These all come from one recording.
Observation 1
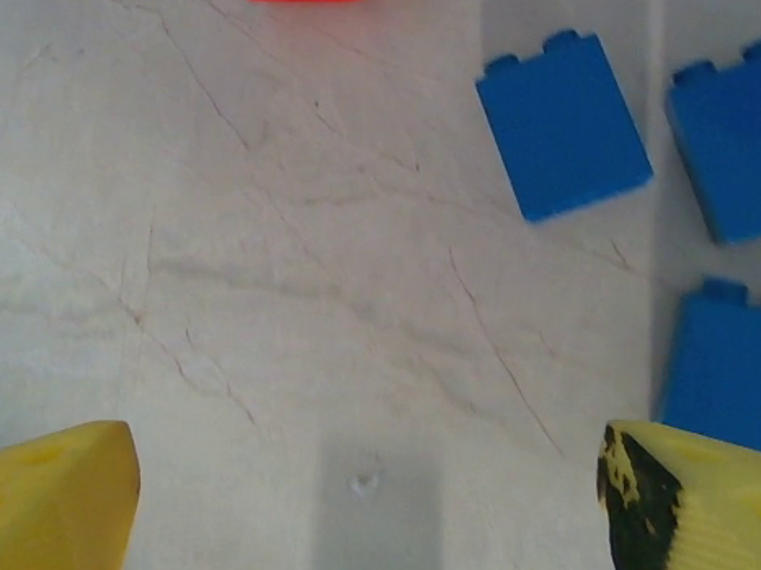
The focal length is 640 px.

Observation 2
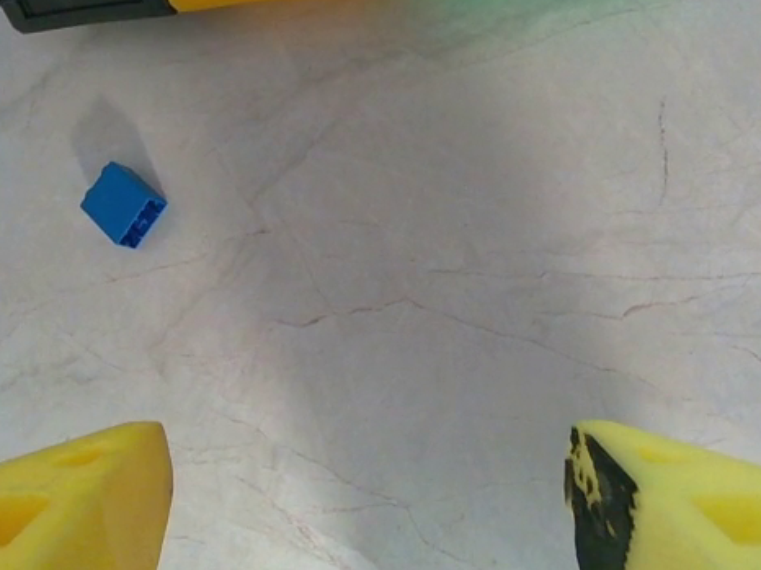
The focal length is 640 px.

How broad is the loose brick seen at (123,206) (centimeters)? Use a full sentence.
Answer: Side to side, the width of the loose brick seen at (123,206) is about 4.1 centimeters.
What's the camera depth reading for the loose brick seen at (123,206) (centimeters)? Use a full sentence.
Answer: The loose brick seen at (123,206) has a depth from the camera of 34.2 centimeters.
